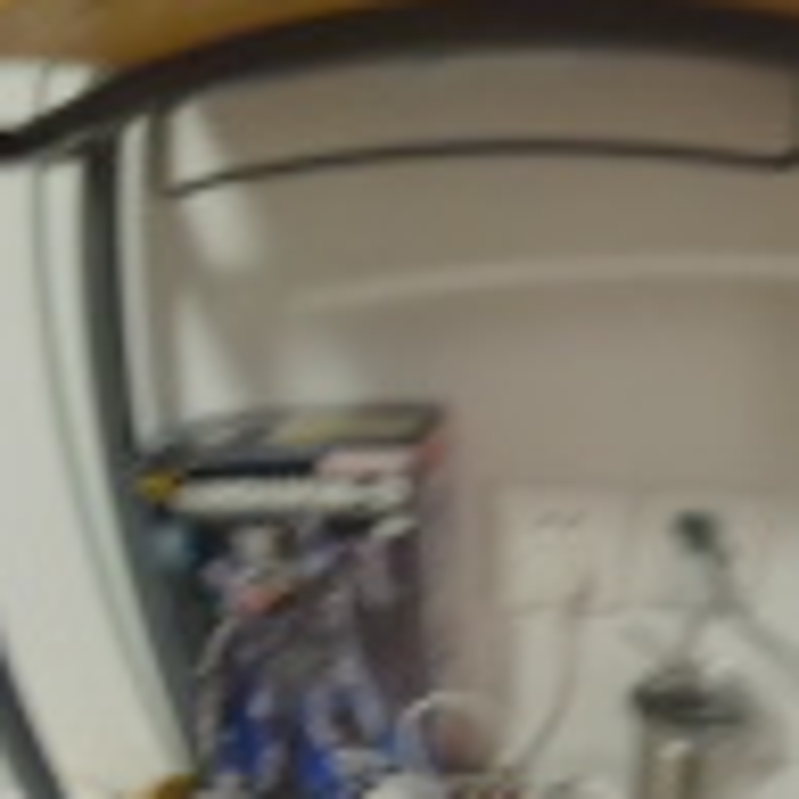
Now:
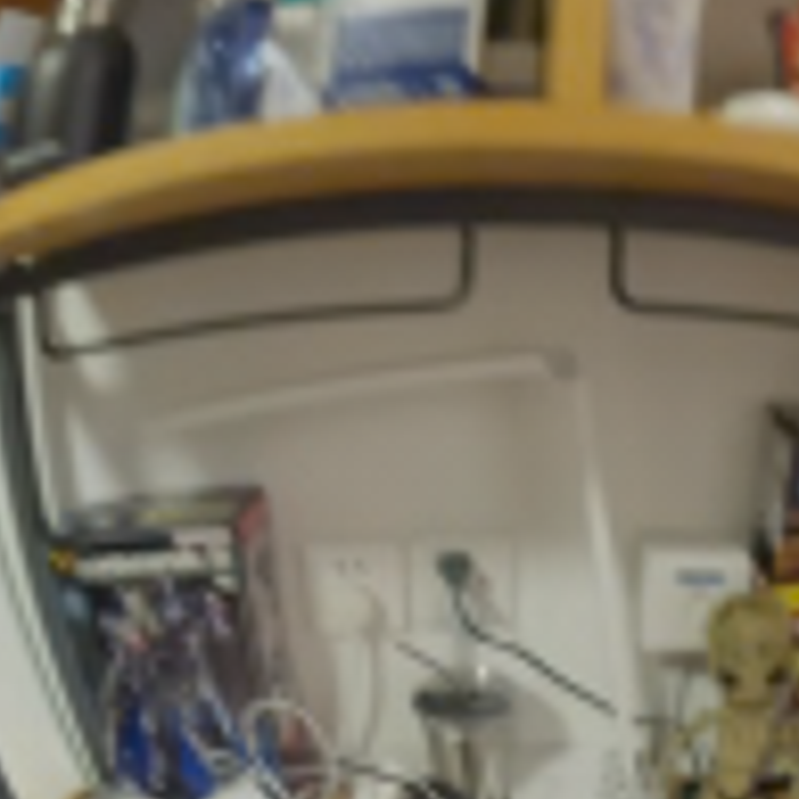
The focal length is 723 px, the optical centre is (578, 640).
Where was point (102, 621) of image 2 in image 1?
[208, 571]
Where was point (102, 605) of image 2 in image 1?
[210, 549]
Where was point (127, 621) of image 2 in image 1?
[243, 573]
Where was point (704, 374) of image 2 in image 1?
out of view
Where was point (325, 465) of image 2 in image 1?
[535, 384]
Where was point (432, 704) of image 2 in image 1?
[650, 704]
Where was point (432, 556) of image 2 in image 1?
[669, 516]
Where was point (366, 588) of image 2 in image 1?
[574, 552]
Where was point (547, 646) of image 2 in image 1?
[788, 642]
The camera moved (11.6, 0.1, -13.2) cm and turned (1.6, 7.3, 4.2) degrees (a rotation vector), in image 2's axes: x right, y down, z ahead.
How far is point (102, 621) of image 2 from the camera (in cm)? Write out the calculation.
Match in image 1: (208, 571)
Lens distortion: too large to triangulate
Depth ≈ 50.8 cm
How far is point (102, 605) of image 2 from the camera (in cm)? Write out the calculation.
Match in image 1: (210, 549)
Lens distortion: too large to triangulate
Depth ≈ 50.1 cm
